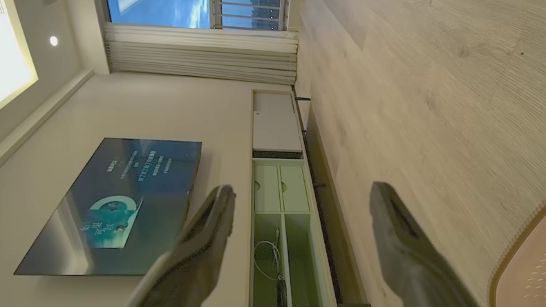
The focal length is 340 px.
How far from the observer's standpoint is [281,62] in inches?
147.82

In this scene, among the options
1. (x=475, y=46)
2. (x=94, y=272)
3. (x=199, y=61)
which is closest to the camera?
(x=475, y=46)

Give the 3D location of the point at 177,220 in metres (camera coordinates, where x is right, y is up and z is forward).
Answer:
(-0.532, -0.382, 2.013)

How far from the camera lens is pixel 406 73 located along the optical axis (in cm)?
111.5

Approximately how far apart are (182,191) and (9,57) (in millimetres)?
2202

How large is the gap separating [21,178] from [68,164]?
0.29 meters

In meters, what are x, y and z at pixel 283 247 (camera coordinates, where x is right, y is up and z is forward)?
(0.051, -0.440, 1.623)

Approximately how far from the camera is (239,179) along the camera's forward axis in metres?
2.47

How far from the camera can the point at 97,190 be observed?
2213mm

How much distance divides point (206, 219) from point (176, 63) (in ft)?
13.28

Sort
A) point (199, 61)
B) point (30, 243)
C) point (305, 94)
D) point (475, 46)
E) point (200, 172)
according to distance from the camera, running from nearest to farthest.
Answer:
point (475, 46), point (30, 243), point (200, 172), point (305, 94), point (199, 61)

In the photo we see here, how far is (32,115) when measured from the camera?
3.15 metres

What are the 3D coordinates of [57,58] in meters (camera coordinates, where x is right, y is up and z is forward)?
(-2.198, 0.973, 3.618)

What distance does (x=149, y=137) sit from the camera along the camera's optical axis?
290.2cm

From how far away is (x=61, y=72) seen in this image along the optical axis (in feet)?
12.02

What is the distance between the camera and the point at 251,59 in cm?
377.6

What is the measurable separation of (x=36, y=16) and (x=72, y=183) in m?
1.99

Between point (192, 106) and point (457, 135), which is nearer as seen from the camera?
point (457, 135)

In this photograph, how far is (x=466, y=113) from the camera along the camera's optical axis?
790 mm

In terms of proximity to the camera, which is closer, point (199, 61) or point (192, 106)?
point (192, 106)

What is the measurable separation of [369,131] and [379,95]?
0.630ft

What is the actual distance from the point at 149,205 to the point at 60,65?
2469 mm

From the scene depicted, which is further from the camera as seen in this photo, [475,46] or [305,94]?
[305,94]
